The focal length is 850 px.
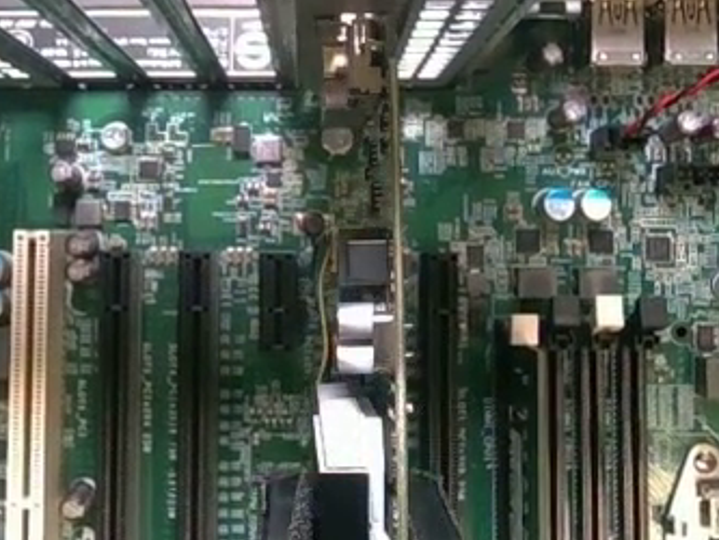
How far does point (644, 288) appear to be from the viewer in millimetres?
227

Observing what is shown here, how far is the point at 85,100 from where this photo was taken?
0.219 metres

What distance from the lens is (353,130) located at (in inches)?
8.75

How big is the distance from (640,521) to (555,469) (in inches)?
0.99

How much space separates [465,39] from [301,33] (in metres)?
0.033

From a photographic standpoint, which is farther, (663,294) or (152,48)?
(663,294)

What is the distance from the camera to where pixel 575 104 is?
0.220m

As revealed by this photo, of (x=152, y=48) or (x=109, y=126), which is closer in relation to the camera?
(x=152, y=48)

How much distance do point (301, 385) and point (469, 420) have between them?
44 millimetres

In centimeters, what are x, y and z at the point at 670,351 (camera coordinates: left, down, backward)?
(-7.9, 2.0, -22.8)

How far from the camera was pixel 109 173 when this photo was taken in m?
0.220

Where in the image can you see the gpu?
[357, 305]

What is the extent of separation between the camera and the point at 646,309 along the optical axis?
20.9cm

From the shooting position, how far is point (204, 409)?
0.222 m

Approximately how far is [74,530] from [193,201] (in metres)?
0.090

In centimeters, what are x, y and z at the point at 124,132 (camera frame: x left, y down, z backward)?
(6.3, -3.6, -21.9)

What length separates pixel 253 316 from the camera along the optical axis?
0.733 feet
